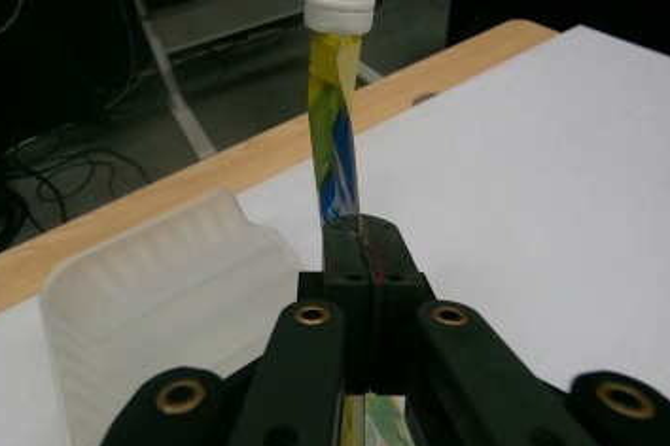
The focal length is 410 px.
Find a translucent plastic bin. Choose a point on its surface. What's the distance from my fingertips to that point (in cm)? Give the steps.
Where the fingertips would meet: at (351, 254), depth: about 11.4 cm
Translucent plastic bin: at (163, 301), depth: about 25.8 cm
Forward = object depth - fingertip depth = 25.8 - 11.4 = 14.4 cm
Right of the fingertips: about -10.5 cm
Down from the fingertips: about 3.9 cm
Total distance = sqrt(forward^2 + right^2 + down^2) = sqrt(14.4^2 + (-10.5)^2 + 3.9^2) = 18.2 cm
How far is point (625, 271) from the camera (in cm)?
30.4
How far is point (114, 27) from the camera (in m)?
1.487
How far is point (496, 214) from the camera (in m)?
0.349
